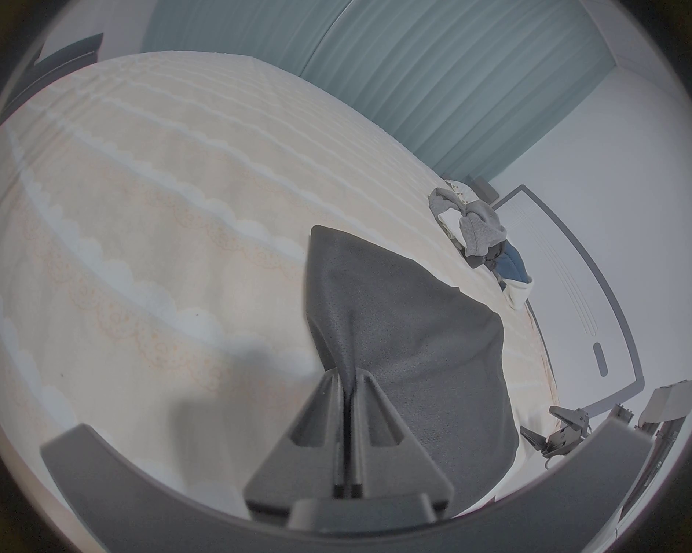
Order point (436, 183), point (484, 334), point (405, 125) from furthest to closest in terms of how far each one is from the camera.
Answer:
1. point (405, 125)
2. point (436, 183)
3. point (484, 334)

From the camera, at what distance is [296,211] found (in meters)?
0.159

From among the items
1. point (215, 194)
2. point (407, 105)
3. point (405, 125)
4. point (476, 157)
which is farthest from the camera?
point (476, 157)

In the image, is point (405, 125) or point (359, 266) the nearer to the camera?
point (359, 266)

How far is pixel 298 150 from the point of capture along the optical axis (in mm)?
220

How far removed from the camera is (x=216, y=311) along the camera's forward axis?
0.087 m

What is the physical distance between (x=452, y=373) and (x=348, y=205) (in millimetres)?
213

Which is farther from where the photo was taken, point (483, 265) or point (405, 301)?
point (483, 265)

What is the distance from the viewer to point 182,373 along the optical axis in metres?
0.064

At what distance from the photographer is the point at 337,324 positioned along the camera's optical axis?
0.112m

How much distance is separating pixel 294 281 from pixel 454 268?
303 millimetres

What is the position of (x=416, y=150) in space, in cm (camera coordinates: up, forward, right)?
(97.0, 125.1, 54.6)

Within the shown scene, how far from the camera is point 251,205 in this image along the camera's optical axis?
134mm

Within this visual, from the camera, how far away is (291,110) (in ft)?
0.982

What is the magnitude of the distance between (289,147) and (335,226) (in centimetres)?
13.8

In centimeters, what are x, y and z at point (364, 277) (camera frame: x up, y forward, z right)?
(-0.1, 15.2, 1.5)

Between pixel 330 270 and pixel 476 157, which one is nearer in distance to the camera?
pixel 330 270

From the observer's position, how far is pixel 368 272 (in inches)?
6.15

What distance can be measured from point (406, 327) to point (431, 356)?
3.8cm

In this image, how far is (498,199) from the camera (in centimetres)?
119.4

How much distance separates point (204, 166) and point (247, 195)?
5.0 cm

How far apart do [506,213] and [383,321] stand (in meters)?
1.546

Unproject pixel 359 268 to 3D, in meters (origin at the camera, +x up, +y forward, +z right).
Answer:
(0.006, 0.153, 0.011)
